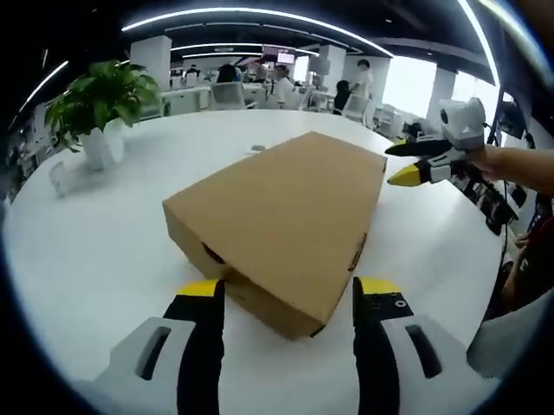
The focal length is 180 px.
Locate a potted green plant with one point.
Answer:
(99, 104)

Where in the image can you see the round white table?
(86, 251)

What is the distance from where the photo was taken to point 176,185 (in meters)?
0.303

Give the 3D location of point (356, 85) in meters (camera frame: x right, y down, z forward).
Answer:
(1.357, -2.203, 2.796)

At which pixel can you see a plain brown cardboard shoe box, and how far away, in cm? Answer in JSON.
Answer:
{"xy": [286, 216], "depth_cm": 13.0}

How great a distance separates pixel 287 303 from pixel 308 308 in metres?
0.011

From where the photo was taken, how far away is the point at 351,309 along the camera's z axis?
16.5 centimetres

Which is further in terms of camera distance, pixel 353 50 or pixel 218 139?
pixel 353 50

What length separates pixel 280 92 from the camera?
7.602ft

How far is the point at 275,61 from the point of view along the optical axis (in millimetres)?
2634

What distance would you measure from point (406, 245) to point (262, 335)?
0.810 feet

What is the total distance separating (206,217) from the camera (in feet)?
0.391

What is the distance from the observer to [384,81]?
13.578 feet

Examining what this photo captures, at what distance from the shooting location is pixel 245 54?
4870 mm

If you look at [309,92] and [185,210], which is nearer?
[185,210]

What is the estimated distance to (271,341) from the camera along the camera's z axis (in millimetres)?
134

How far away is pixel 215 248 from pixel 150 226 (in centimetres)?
19.7

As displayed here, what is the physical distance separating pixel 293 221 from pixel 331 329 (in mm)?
123

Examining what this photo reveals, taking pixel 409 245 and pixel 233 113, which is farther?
pixel 233 113

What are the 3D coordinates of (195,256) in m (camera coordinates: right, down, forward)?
(-0.070, 0.043, 0.127)
